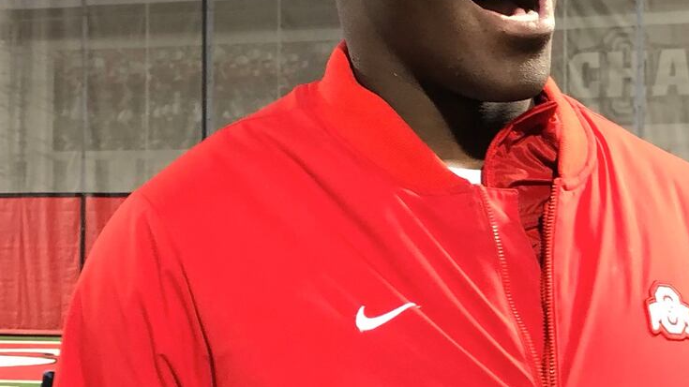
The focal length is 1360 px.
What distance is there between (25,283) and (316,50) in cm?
595

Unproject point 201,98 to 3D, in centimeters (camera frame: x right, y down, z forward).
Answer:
(-213, -142, 2065)

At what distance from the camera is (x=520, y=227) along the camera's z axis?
1299 mm

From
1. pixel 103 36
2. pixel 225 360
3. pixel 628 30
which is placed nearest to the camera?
pixel 225 360

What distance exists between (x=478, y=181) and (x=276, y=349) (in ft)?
0.94

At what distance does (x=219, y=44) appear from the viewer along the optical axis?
67.6 ft

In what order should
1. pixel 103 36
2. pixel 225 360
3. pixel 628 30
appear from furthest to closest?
pixel 103 36 > pixel 628 30 > pixel 225 360

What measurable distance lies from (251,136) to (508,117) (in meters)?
0.26

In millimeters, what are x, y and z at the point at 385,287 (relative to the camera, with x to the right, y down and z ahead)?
(37, 83, 1218)

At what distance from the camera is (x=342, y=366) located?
117cm

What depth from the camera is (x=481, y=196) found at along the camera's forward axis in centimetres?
129

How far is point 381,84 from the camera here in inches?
53.9

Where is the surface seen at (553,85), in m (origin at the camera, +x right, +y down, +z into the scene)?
(0.22, -0.11, 1.43)

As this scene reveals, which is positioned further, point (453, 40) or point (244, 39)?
point (244, 39)

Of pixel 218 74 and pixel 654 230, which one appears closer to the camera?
pixel 654 230

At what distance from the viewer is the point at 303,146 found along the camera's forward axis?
51.4 inches

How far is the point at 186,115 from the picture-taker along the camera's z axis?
20.8 m

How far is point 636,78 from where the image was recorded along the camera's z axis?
1817 cm

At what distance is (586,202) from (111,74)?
20.4 meters

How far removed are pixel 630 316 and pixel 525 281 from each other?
4.1 inches

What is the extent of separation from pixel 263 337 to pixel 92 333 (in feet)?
0.49

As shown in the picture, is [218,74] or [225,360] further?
[218,74]

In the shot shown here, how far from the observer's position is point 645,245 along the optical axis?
1.30 meters
